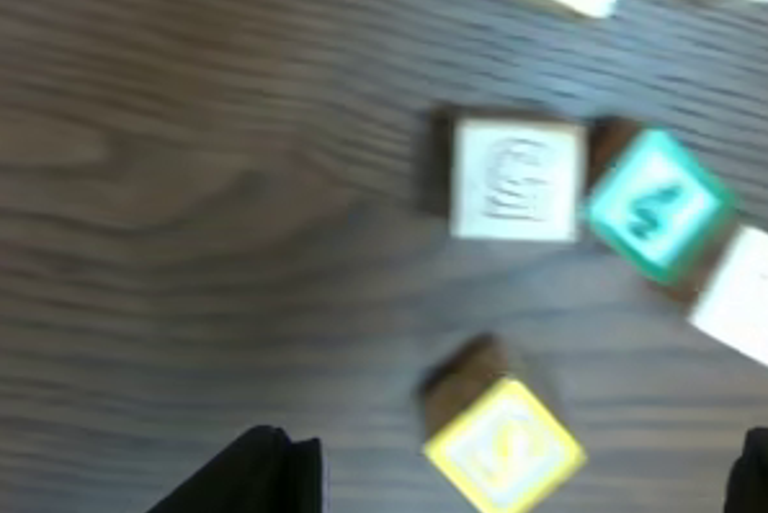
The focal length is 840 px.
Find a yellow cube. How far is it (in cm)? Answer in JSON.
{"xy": [503, 449], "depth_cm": 21.5}
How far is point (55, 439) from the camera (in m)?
0.230
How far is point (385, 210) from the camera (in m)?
0.233
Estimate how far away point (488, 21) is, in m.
0.229
